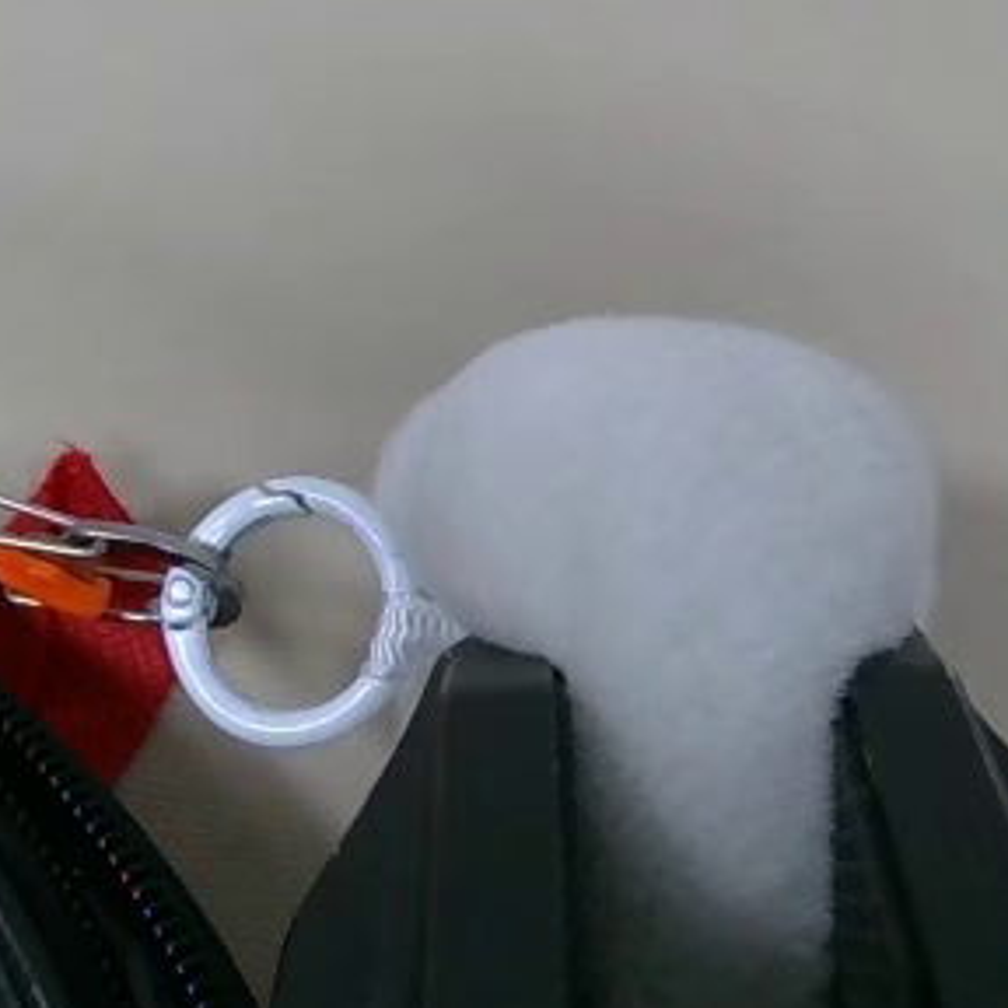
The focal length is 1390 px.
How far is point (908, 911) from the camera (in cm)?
6.2
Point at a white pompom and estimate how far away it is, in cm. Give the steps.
Location: (656, 596)
Opposite edges: (599, 319), (825, 981)
Span in pixels = √((825 − 599)² + (981 − 319)²) = 700 px
Real span ≈ 4.1 cm
Depth = focal length × real span ÷ span in pixels = 1390 × 4.1 ÷ 700 = 8.1 cm
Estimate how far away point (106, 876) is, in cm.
11.4
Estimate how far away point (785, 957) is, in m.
0.071
